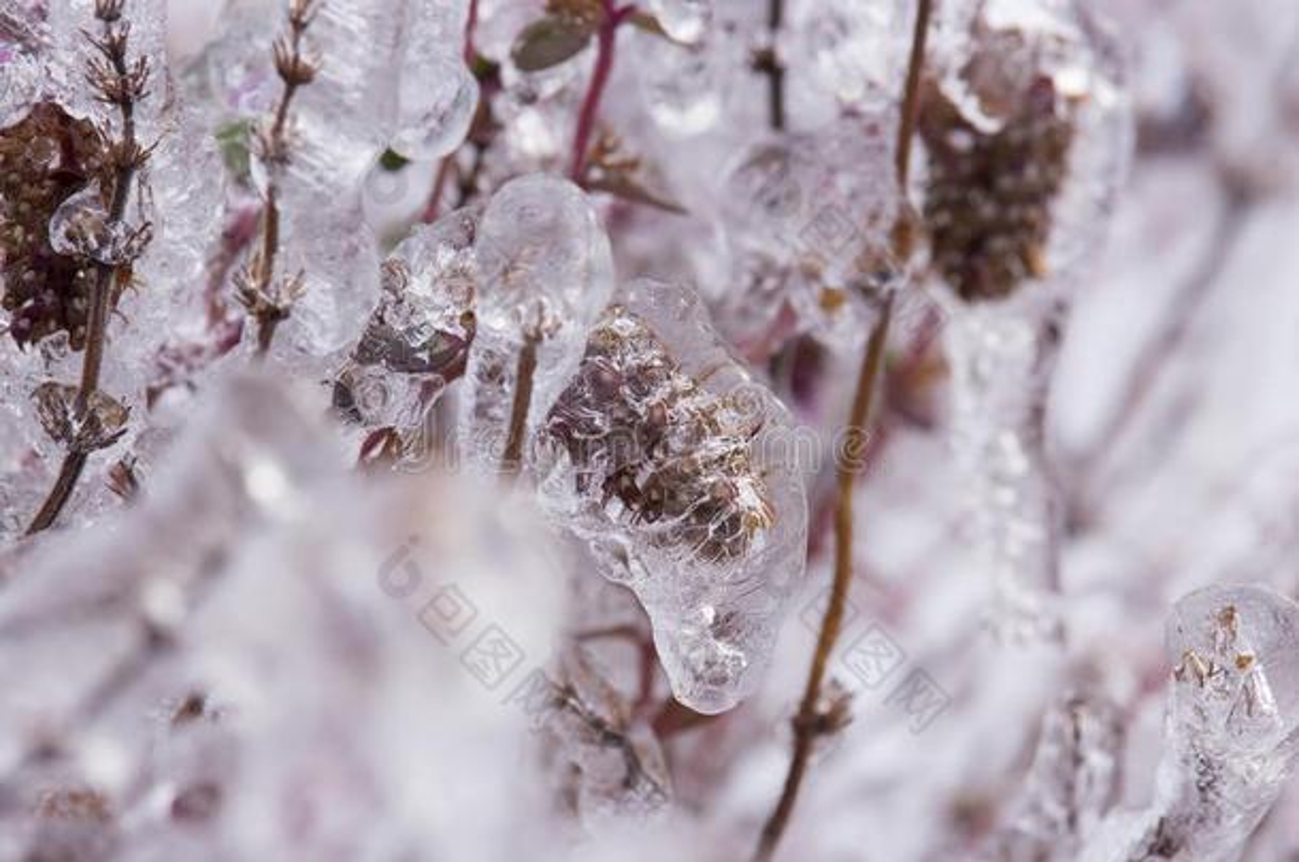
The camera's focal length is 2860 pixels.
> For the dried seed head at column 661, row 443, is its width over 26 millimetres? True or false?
False
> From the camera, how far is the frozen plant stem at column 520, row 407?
Approx. 189 millimetres
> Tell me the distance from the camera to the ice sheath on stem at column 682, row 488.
Approx. 189 millimetres
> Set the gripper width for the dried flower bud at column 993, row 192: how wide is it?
Approx. 11 millimetres
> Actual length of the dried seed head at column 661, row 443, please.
Approx. 17 millimetres
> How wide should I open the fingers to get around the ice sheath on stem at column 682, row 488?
Approx. 16 millimetres
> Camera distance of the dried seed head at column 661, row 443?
Approx. 190 millimetres
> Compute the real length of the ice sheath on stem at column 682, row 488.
Approx. 28 millimetres
